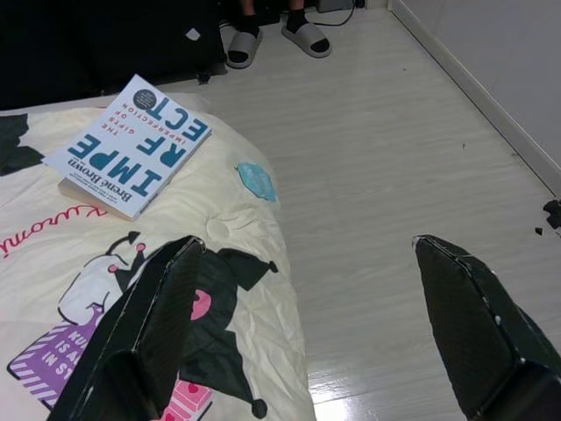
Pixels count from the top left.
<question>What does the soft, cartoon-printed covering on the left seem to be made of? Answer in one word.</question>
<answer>Fabric</answer>
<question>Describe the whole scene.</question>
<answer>Two dark gripper fingers reach into an indoor room with a pale floor and a plain wall on the right. On the left is cream bedding printed with cartoon characters, with a book resting on it. At the top, a person's feet in dark socks and grey slides are visible beside a black piece of furniture or covering.</answer>
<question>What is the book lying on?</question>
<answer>The book is lying on the cream-coloured bedding with cartoon prints.</answer>
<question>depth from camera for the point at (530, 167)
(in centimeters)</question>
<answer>roughly 105.7 centimeters</answer>
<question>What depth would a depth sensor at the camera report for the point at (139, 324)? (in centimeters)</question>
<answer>roughly 7.1 centimeters</answer>
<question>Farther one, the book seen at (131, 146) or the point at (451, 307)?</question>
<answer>the book seen at (131, 146)</answer>
